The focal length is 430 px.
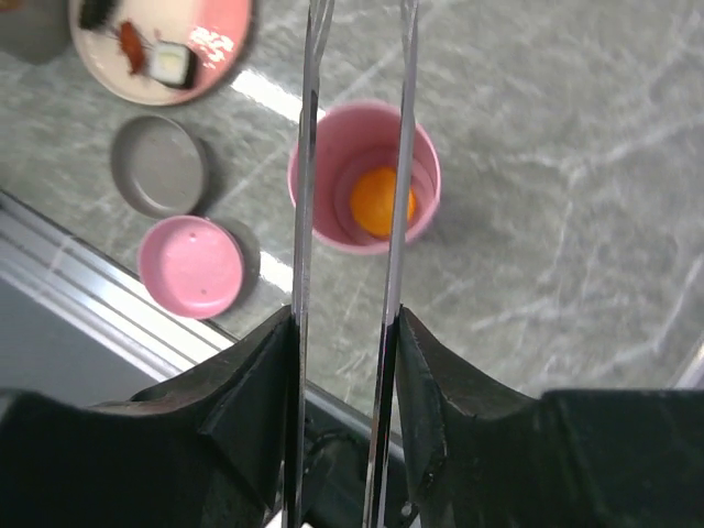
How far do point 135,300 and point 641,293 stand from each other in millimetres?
540

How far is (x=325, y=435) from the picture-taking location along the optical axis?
0.449 m

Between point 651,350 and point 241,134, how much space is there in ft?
1.557

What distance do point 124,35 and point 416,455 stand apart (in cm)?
54.3

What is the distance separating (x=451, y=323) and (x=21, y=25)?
53.9cm

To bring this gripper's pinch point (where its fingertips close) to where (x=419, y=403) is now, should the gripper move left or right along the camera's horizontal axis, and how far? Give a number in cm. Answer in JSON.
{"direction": "right", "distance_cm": 1.7}

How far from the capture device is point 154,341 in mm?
496

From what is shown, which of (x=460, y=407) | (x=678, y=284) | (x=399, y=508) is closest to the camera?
(x=460, y=407)

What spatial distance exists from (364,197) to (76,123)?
0.359 meters

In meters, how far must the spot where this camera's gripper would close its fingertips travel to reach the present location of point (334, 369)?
0.333

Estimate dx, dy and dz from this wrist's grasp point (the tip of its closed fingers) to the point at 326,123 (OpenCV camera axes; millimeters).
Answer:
(-19, -116, 156)

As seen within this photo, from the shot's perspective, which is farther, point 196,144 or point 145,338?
point 145,338

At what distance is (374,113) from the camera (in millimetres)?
304

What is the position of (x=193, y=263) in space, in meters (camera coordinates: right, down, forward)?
(-0.184, 0.002, 0.474)

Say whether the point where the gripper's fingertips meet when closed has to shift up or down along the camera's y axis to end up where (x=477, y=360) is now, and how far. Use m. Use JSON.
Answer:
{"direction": "down", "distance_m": 0.083}

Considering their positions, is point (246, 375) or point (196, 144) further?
point (196, 144)

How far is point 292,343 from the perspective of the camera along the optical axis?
0.435ft

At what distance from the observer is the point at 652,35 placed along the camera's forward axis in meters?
0.406

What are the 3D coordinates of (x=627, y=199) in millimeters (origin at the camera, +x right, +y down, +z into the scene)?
(259, -60, 416)

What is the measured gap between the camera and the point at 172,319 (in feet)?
1.613

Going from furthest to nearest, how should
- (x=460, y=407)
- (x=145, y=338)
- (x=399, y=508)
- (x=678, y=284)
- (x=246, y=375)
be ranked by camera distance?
(x=145, y=338), (x=399, y=508), (x=678, y=284), (x=246, y=375), (x=460, y=407)

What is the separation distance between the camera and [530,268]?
43.2 centimetres

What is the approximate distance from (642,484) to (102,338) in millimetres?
579

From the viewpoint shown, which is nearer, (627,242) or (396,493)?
(627,242)

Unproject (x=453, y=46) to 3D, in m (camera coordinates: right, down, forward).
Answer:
(0.094, -0.216, 0.433)

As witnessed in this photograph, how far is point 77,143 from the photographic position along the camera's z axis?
1.642 feet

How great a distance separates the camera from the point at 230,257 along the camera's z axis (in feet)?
1.533
